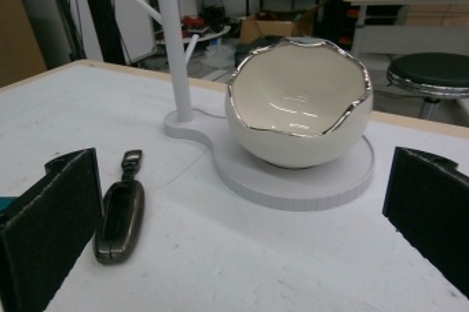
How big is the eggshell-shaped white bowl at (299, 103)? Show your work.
Real size ≈ 12.5 cm
Opposite edges: (226, 103), (372, 103)
Apparent size = 372 − 226 = 146 px
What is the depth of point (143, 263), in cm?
23.4
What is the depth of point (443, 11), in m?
1.86
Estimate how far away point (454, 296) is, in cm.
19.4
